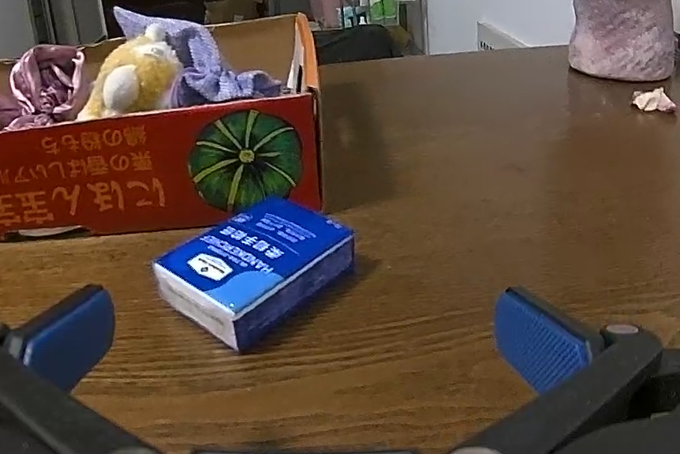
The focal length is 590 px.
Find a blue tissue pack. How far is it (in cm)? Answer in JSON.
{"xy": [258, 270], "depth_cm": 23.0}
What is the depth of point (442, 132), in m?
0.407
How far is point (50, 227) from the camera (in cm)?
31.0
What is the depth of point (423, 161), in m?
0.367
